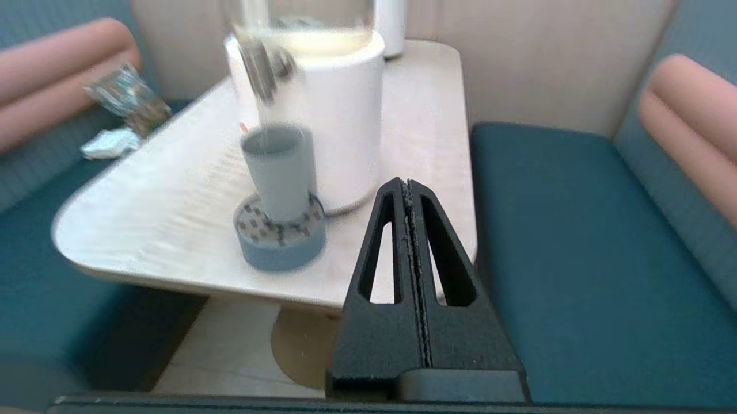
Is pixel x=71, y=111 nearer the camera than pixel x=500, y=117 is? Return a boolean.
True

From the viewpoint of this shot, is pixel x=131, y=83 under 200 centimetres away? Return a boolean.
True

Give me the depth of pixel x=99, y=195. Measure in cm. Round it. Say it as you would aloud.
Sixty-one centimetres

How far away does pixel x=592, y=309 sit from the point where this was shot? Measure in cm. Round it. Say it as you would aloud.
Eighty-one centimetres

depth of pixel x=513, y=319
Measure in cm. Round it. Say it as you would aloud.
Eighty-one centimetres

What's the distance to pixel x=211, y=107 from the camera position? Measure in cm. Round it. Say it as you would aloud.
Eighty-eight centimetres

